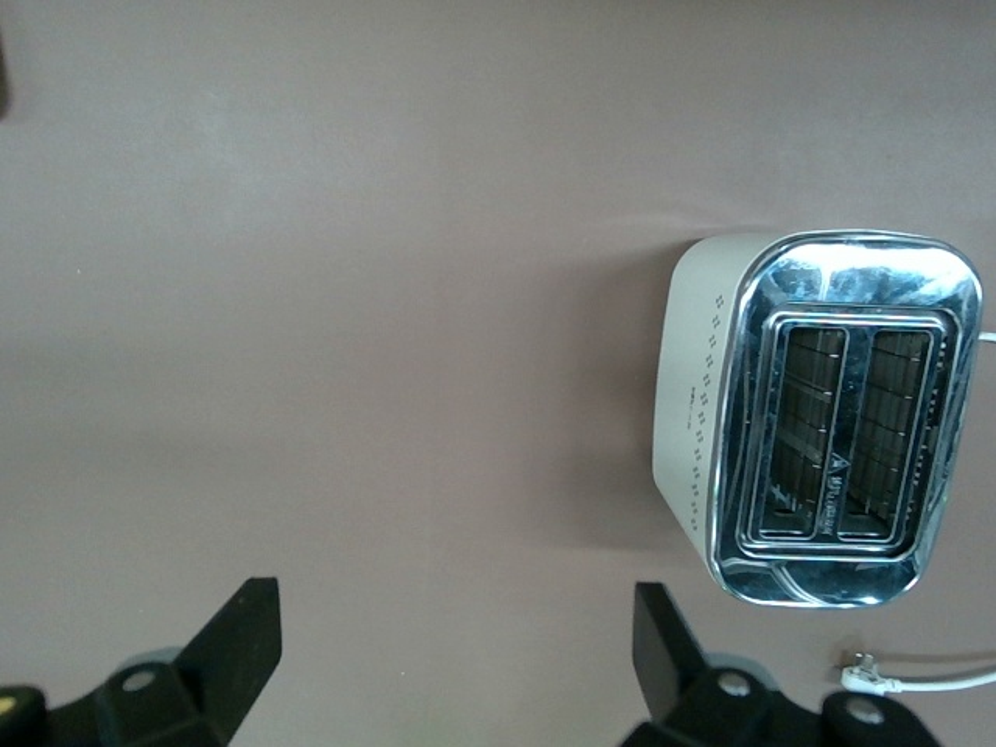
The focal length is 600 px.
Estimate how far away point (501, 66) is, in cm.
49.5
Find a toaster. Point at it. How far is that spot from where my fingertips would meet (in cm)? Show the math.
Where the fingertips would meet: pixel (462, 595), depth ≈ 16.4 cm
Toaster: pixel (817, 350), depth ≈ 37.8 cm
Ahead = object depth - fingertip depth = 37.8 - 16.4 = 21.4 cm
Right of the fingertips ≈ 21.0 cm
Down from the fingertips ≈ -7.6 cm
Straight-line distance = √(ahead² + right² + down²) = √(21.4² + 21.0² + (-7.6)²) = 30.9 cm
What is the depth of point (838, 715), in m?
0.10
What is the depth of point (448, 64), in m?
0.49
